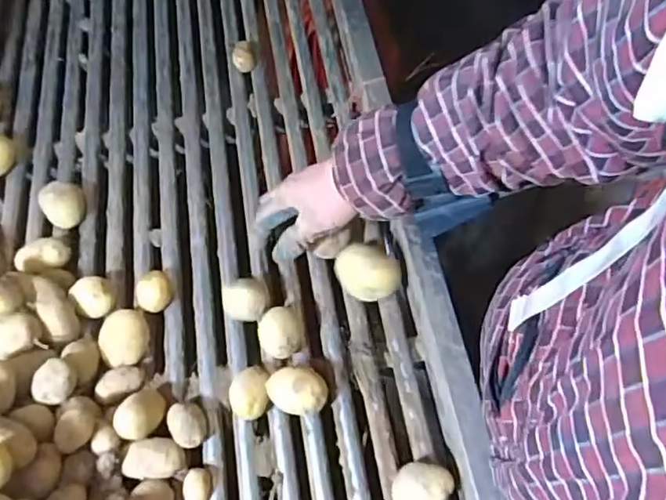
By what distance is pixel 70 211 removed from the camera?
0.645 metres

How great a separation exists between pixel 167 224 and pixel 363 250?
0.240 m

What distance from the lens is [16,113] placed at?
0.742 m

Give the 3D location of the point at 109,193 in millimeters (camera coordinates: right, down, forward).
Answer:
(-257, -65, 676)

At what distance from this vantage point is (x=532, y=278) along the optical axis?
0.457 metres

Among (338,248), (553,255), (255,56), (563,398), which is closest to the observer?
(563,398)

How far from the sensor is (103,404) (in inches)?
21.42

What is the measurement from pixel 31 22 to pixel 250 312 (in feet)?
1.898

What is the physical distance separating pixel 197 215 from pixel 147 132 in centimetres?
15.7

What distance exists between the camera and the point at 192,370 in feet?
1.888

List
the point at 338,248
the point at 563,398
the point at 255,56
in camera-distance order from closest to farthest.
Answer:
the point at 563,398
the point at 338,248
the point at 255,56

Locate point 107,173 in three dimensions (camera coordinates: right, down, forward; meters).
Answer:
(-0.270, -0.091, 0.705)

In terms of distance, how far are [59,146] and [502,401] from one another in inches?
23.92

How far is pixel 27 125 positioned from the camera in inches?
28.96

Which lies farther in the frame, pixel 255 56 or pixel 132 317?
pixel 255 56

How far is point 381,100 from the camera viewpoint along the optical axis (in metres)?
0.647

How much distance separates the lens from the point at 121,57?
0.794 metres

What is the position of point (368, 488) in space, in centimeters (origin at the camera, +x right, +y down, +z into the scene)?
(3.1, 20.5, 50.6)

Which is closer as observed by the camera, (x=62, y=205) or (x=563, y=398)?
(x=563, y=398)

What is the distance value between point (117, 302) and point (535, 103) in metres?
0.436

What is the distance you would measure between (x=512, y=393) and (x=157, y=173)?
0.492 metres

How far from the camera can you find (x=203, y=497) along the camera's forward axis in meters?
0.505

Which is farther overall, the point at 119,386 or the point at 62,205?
the point at 62,205
